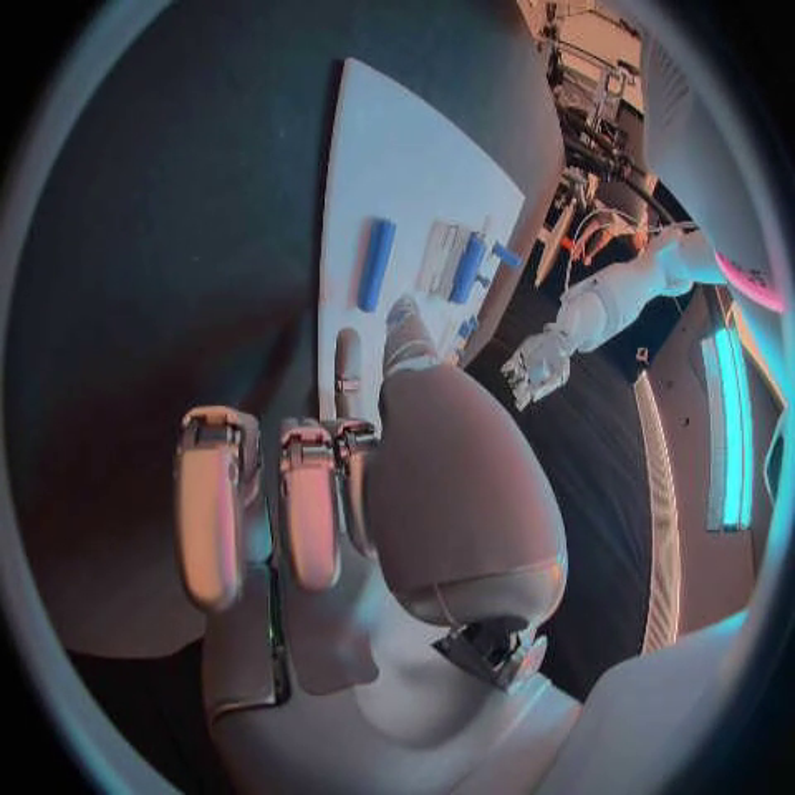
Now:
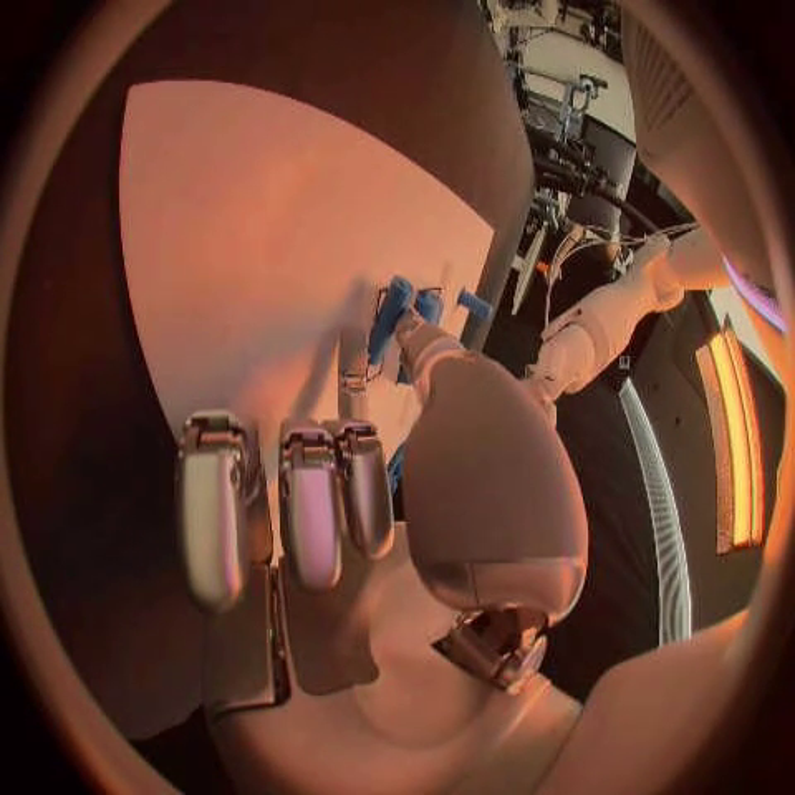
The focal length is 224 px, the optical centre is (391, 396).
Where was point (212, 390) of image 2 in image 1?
[348, 252]
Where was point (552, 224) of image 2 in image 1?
[580, 202]
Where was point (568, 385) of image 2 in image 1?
[581, 343]
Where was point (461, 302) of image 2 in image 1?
[494, 252]
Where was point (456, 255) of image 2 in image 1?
[494, 211]
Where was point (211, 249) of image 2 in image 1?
[370, 161]
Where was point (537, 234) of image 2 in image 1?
[565, 209]
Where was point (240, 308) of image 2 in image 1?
[376, 204]
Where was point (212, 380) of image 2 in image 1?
[350, 245]
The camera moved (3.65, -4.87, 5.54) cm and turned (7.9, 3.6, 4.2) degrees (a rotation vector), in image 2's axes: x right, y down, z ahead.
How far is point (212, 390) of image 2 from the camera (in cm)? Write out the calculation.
In image 1: (348, 252)
Lens distortion: too large to triangulate
Depth by eye: about 7.7 cm
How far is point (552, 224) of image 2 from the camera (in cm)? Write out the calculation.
In image 1: (580, 202)
Lens distortion: too large to triangulate
Depth by eye: about 98.4 cm
